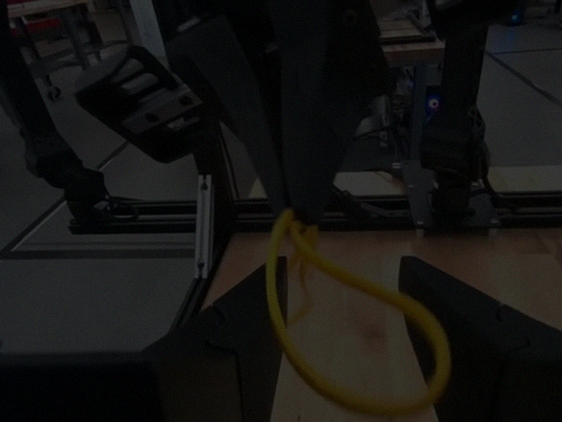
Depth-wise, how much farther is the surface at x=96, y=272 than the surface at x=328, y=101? 1821 mm
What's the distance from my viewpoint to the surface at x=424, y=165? 535 mm
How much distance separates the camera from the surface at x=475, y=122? 479 mm
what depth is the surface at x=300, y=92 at 120 mm
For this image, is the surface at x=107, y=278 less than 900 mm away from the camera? no
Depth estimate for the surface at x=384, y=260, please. 533 mm
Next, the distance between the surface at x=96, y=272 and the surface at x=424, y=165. 1833 mm
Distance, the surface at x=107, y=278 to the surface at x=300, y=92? 1991 mm
